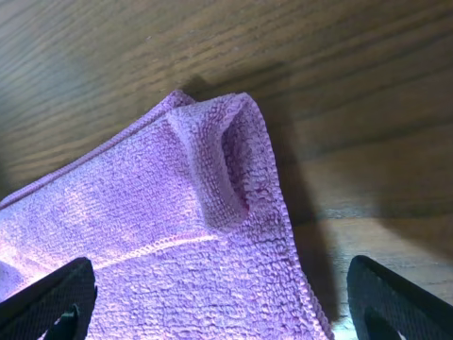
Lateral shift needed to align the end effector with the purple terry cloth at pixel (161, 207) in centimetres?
left 2.6
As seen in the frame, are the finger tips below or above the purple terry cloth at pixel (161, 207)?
below
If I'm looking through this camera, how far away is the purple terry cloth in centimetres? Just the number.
14.5
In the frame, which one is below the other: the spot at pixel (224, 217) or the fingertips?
the fingertips
